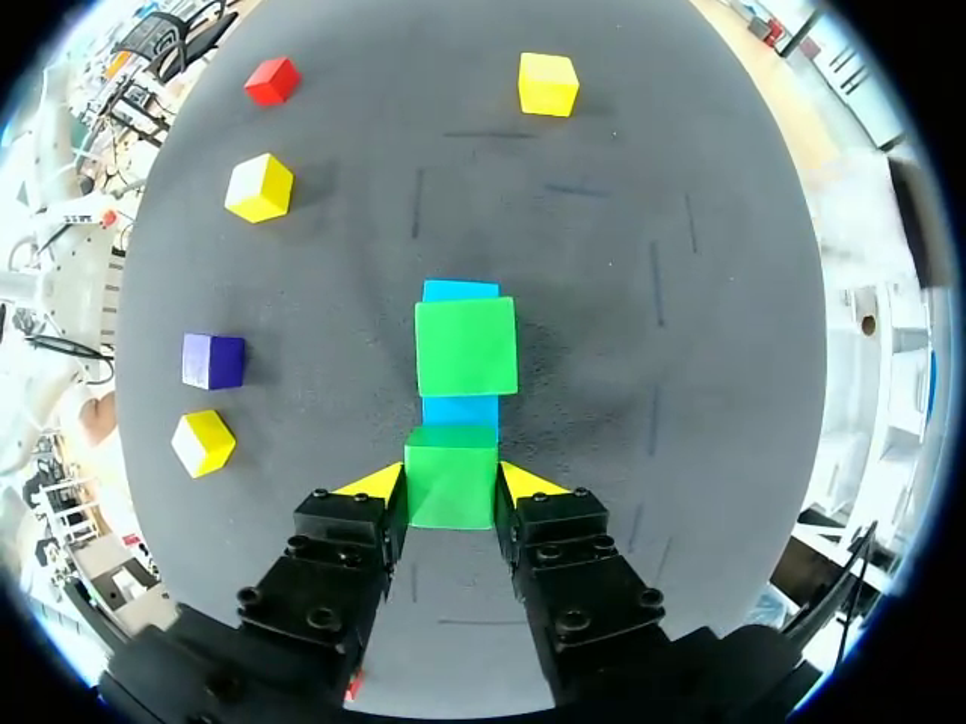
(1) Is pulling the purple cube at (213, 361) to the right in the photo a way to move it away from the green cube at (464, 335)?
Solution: No
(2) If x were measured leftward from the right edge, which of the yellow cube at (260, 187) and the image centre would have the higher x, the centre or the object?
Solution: The object
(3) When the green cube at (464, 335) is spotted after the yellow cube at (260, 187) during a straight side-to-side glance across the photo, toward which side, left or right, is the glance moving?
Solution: Right
